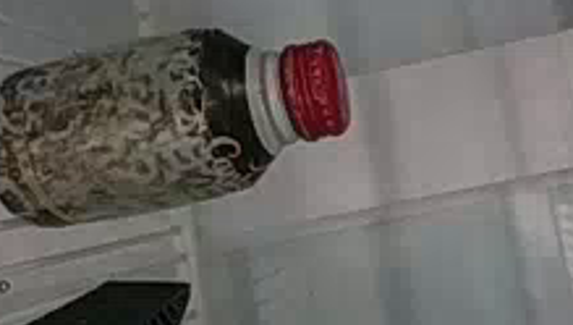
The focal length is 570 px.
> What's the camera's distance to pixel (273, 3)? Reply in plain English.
Roughly 38.0cm.
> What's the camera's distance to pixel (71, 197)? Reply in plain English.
Roughly 22.4cm.
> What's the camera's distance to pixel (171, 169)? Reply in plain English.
Roughly 21.1cm.
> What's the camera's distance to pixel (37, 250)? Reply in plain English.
Roughly 26.6cm.
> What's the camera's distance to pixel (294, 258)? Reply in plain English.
Roughly 37.7cm.
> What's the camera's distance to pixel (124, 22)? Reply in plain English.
Roughly 36.6cm.
